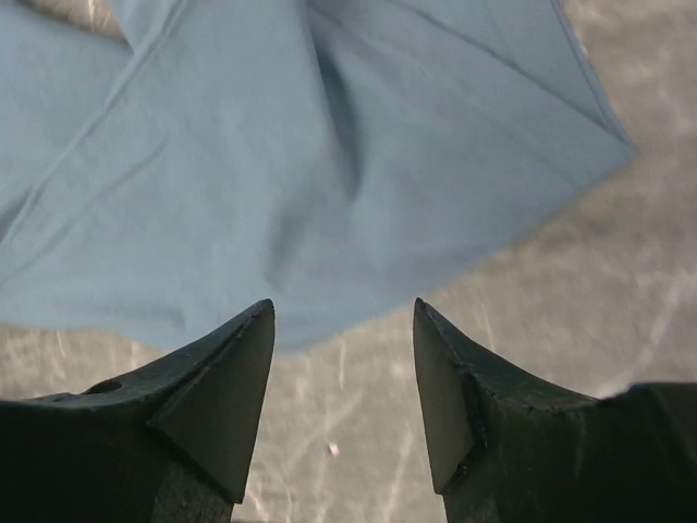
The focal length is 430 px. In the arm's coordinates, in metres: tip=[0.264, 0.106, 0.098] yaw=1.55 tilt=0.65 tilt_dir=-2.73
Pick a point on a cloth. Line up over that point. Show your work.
Cloth: pixel (320, 157)
Where the gripper would land: (399, 247)
Gap right in the picture ≈ -0.044 m
Gap up in the picture ≈ 0.047 m
Picture right, in the arm's axes = (cos(yaw), sin(yaw)) = (cos(1.55), sin(1.55)) = (0.021, 1.000)
Picture up, in the arm's axes = (-sin(yaw), cos(yaw)) = (-1.000, 0.021)
Move = gap right * picture right + gap up * picture up = -0.044 * (0.021, 1.000) + 0.047 * (-1.000, 0.021) = (-0.048, -0.043) m
Goal = tip + move = (0.264, 0.106) + (-0.048, -0.043) = (0.216, 0.063) m
Distance to move = sqrt((-0.048)^2 + (-0.043)^2) = 0.064 m
Already lined up (within 0.02 m)? 0.064 >= 0.02, so no
